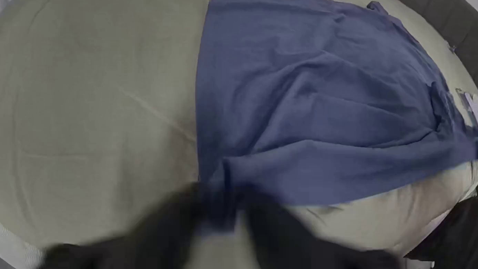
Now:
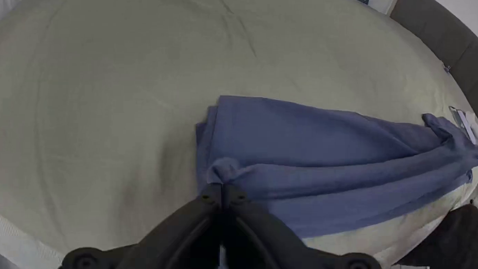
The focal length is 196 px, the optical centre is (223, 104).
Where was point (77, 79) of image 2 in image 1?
[51, 76]
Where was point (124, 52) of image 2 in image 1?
[97, 43]
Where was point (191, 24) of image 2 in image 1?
[169, 8]
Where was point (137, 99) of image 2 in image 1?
[105, 91]
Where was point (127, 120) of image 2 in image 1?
[93, 114]
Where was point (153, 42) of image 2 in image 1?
[127, 30]
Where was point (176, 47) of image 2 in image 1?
[150, 33]
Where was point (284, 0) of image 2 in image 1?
out of view
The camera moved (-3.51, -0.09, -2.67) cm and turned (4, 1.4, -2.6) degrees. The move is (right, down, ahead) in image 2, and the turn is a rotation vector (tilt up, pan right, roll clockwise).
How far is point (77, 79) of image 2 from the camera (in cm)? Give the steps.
Match in image 1: (51, 76)
Lens distortion: too large to triangulate
Depth: about 22.2 cm
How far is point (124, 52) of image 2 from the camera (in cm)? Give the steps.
Match in image 1: (97, 43)
Lens distortion: too large to triangulate
Depth: about 26.8 cm
